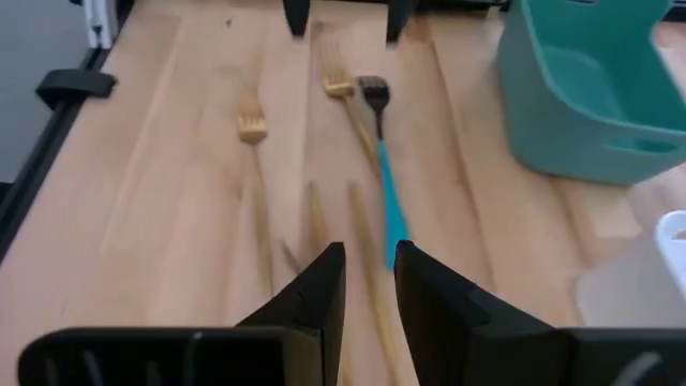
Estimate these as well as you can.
By how much should the gripper move forward to bring its tips level with the blue-handled utensil, in cm? Number only.
=> 23.5
If we only count the gripper's forward direction, how far is the gold fork near (339,86) from the fingertips, in cm? Number only.
=> 25.0
how far forward must the claw go to be level with the blue handle
Give it in cm. Number only.
=> 13.8
alignment move for the gold fork near (339,86), in cm?
=> left by 1.3, up by 3.6
From the end effector's own viewpoint, up or down to point at the blue-handled utensil?
=> up
